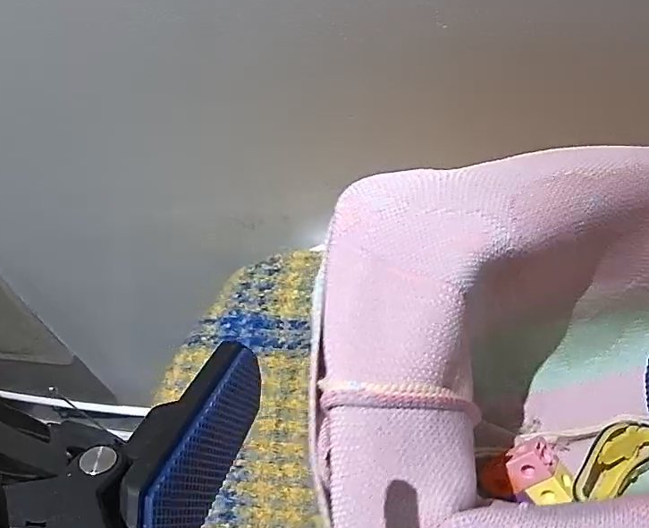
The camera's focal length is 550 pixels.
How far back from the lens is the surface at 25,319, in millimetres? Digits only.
637
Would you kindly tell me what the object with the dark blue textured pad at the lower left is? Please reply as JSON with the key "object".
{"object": "gripper finger"}
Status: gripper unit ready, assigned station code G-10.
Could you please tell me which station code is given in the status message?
G-10
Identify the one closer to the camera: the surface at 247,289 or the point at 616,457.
point at 616,457
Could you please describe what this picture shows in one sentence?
A black and blue gripper finger is beside a soft pink fabric basket holding a few small colourful items, with a yellow and blue woven fabric next to it and a plain grey surface behind.
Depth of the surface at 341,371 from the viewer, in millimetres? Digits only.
210
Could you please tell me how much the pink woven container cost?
Sorry, the photo can't tell me.
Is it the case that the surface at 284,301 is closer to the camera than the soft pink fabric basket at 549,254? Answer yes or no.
no
